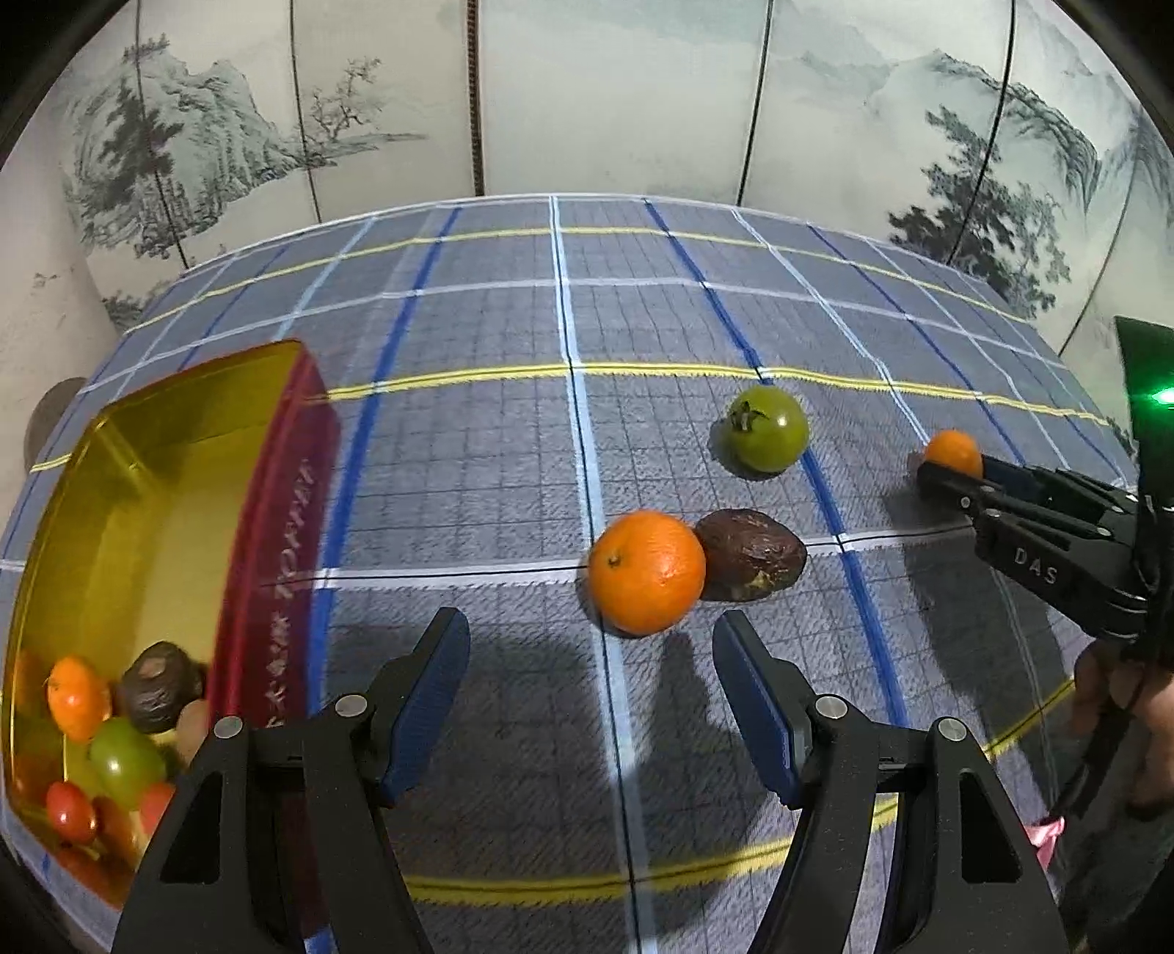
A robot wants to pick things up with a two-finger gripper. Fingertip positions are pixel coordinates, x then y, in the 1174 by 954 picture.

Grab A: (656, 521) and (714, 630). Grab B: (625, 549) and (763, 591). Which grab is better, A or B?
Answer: A

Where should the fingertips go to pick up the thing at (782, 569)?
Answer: [[634, 501], [691, 682]]

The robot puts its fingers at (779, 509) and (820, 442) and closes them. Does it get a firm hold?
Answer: No

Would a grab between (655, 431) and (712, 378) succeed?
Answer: No

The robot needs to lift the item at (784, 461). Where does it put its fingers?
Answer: [[700, 418], [817, 476]]

